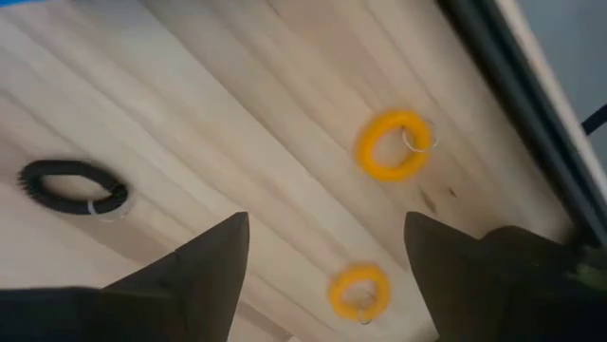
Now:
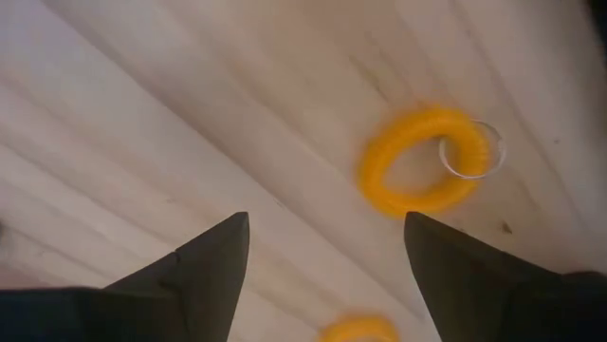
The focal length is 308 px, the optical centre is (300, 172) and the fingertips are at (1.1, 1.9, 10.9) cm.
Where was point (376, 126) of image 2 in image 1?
[364, 121]
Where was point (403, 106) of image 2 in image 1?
[379, 108]
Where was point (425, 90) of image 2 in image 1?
[391, 99]
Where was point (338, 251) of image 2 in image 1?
[343, 208]
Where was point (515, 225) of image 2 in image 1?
[457, 191]
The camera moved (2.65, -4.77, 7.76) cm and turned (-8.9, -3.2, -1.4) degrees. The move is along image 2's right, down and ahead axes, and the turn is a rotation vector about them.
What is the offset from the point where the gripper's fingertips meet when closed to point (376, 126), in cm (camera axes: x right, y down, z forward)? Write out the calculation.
Same point in image 1: (364, 121)
Lens distortion: small
With the camera's turn undone = (364, 121) rotated by (8.9, 3.2, 1.4) degrees = (387, 71)
Parallax in y = 71 - 126 = -55 px
Pixels from centre = 71 - 172 = -101 px
Depth = (focal length * move down - pixels from centre * move ahead) / parallax = (308 * (-4.77) - (-101) * 7.76) / (-55) = (-1469.16 - (-783.76)) / (-55) = -685.4 / (-55) = 12.5 cm
Right of the camera = (x - centre x) * depth / focal length = (376 - 300) * 12.5 / 308 = 3.1 cm
Down from the camera = (y - centre y) * depth / focal length = (126 - 172) * 12.5 / 308 = -1.9 cm
From the fingertips = (right, down, depth) - fingertips = (3.1, -1.9, 12.5) - (1.1, 1.9, 10.9) = (2.0, -3.8, 1.6) cm
Between the fingers? no
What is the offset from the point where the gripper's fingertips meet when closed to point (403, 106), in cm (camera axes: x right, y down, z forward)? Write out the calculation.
Same point in image 1: (379, 108)
Lens distortion: small
With the camera's turn undone = (379, 108) rotated by (8.9, 3.2, 1.4) degrees = (404, 57)
Parallax in y = 57 - 106 = -49 px
Pixels from centre = 57 - 172 = -115 px
Depth = (focal length * move down - pixels from centre * move ahead) / parallax = (308 * (-4.77) - (-115) * 7.76) / (-49) = (-1469.16 - (-892.4)) / (-49) = -576.76 / (-49) = 11.8 cm
Right of the camera = (x - centre x) * depth / focal length = (403 - 300) * 11.8 / 308 = 3.9 cm
Down from the camera = (y - centre y) * depth / focal length = (106 - 172) * 11.8 / 308 = -2.5 cm
From the fingertips = (right, down, depth) - fingertips = (3.9, -2.5, 11.8) - (1.1, 1.9, 10.9) = (2.8, -4.4, 0.9) cm
Between the fingers? no
